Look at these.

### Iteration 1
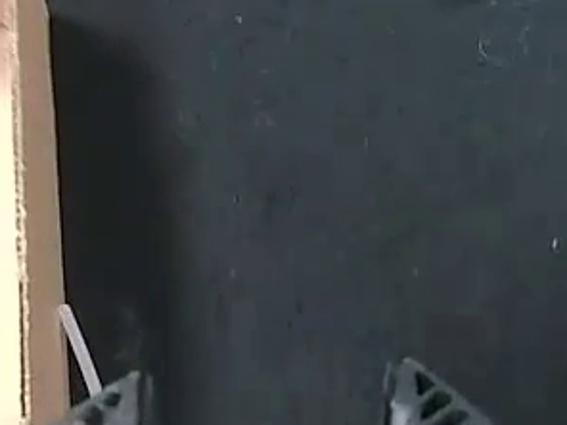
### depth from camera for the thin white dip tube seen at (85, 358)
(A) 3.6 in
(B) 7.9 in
B

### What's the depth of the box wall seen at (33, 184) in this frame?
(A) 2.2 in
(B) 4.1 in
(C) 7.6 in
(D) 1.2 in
C


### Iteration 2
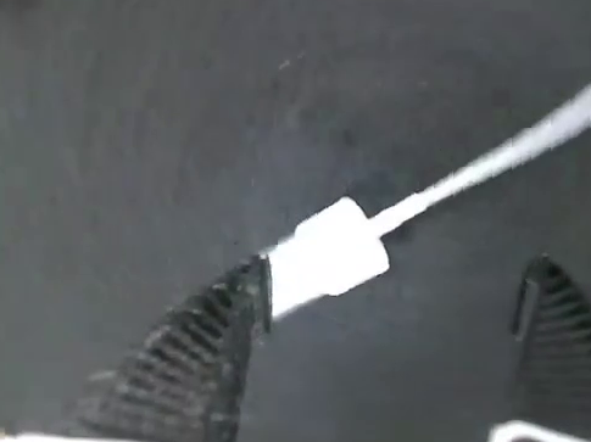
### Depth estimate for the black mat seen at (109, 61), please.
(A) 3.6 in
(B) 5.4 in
B

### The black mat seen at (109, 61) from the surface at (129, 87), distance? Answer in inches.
0.3 in

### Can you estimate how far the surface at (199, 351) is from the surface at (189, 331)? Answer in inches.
0.2 in

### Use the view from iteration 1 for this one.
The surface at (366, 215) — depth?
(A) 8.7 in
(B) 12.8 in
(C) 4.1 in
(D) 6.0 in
A

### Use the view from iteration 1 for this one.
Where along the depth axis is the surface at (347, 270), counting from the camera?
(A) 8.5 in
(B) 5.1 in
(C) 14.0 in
A

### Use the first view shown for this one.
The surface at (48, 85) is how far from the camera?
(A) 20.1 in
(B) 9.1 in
B

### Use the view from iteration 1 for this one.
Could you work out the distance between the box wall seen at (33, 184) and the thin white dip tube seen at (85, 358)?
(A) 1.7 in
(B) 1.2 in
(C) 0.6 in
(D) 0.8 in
A

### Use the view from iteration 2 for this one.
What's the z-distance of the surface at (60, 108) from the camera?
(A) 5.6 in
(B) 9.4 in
A

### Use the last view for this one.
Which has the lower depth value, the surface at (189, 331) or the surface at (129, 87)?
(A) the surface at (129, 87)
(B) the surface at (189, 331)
B

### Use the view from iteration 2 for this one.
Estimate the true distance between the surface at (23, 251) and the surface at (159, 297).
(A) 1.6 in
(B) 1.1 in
A

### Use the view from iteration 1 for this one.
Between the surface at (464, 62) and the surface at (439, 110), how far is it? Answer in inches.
0.7 in

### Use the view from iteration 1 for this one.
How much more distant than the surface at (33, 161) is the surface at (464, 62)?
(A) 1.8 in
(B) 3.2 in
A

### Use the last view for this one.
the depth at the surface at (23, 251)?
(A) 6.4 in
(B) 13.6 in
A

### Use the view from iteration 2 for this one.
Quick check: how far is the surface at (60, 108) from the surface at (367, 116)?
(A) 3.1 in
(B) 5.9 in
A

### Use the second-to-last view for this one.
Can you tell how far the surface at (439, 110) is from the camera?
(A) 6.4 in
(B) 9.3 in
B

